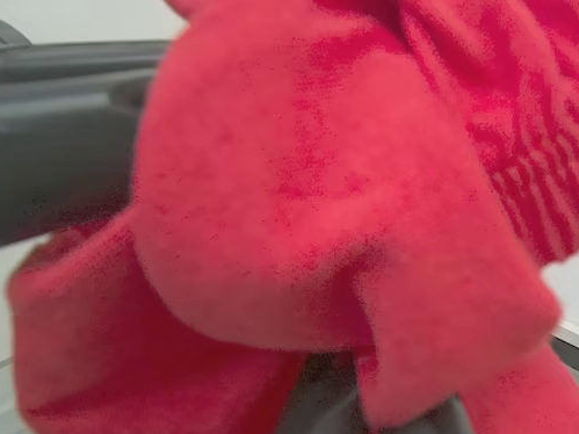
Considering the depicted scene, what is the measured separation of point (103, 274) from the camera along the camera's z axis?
0.261ft

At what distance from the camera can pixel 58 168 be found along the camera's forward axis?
0.079 metres

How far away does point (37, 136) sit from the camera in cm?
7.8

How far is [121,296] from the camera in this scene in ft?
0.266

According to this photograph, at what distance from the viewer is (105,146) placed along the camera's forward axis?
81mm

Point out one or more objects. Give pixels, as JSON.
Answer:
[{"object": "clothing", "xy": [362, 145]}]
